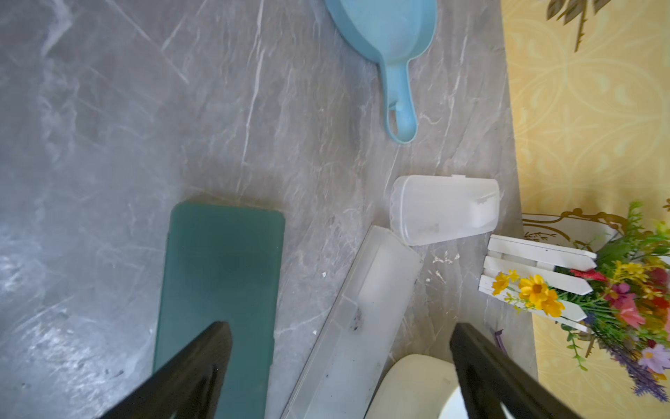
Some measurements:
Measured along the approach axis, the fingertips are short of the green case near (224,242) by 6 cm.
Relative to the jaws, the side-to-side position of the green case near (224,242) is 7 cm left.
